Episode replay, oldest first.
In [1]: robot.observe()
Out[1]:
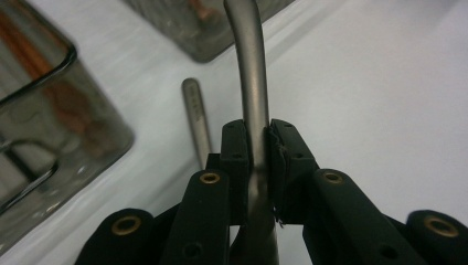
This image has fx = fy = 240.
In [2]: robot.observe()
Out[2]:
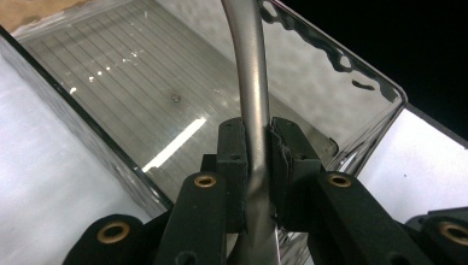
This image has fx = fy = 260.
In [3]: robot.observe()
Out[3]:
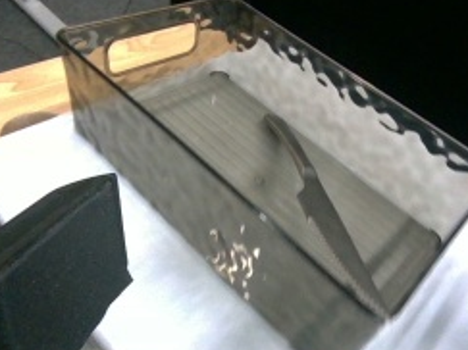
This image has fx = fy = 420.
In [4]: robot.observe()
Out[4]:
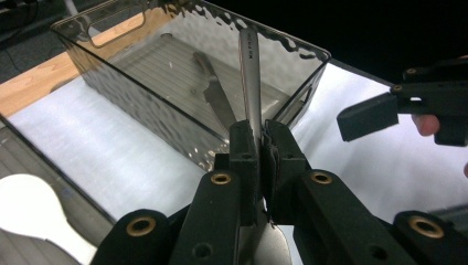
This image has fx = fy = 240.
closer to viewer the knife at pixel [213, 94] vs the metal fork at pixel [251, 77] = The metal fork
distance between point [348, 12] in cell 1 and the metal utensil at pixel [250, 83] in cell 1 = 18.3 centimetres
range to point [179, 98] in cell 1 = 17.2 centimetres
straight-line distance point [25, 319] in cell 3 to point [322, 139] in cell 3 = 30.7 centimetres
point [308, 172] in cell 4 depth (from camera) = 7.5 centimetres
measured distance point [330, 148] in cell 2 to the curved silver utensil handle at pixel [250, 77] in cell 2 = 15.3 centimetres
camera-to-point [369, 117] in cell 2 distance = 19.3 centimetres
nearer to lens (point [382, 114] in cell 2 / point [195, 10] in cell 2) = Point [382, 114] in cell 2
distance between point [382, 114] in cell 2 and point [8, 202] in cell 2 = 24.4 centimetres
